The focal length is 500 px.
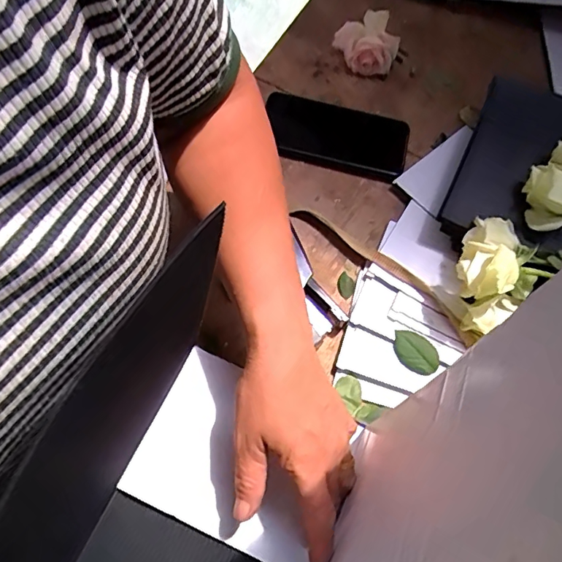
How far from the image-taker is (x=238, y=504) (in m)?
0.33

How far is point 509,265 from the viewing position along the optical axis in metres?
0.41

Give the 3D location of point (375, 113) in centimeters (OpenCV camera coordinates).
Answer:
(11.1, -19.7, 58.6)

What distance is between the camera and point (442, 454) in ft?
1.09

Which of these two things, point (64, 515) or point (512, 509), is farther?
point (64, 515)

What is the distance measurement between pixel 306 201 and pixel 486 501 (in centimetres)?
32.5

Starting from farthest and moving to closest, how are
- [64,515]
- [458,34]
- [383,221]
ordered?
[458,34] > [383,221] > [64,515]

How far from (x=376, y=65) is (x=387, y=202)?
0.637 ft

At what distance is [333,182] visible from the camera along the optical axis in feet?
1.73

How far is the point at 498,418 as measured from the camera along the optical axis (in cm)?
28.6

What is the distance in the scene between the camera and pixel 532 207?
1.519 ft

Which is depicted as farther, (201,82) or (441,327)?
(441,327)

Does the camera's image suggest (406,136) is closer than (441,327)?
No

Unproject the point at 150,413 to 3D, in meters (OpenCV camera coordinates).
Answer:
(-0.097, 0.098, 0.370)

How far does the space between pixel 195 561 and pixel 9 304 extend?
0.843ft

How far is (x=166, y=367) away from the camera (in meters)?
0.37

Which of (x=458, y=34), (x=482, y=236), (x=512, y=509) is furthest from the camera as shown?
(x=458, y=34)

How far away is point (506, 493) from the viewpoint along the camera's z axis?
0.31 metres

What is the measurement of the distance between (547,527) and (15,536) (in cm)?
35.7

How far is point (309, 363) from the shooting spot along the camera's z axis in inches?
13.17

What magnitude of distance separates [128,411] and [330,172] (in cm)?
31.5

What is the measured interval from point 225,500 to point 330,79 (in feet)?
1.55

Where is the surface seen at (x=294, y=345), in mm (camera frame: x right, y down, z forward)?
(9, 43, 330)
